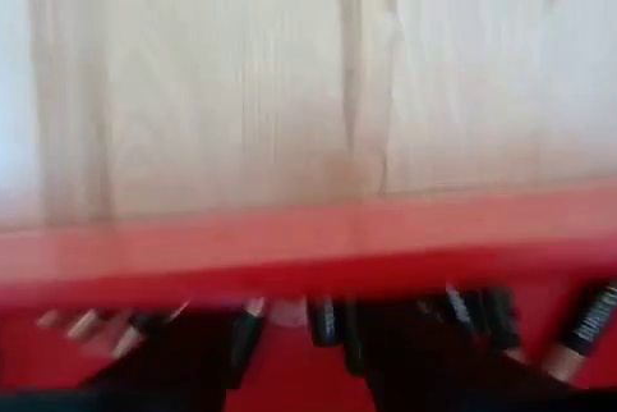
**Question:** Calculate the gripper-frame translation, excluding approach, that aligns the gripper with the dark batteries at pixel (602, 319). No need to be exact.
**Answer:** Jog 4 in right and 1 in down.

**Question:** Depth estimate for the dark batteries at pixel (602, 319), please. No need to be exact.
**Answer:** 5 in, roughly.

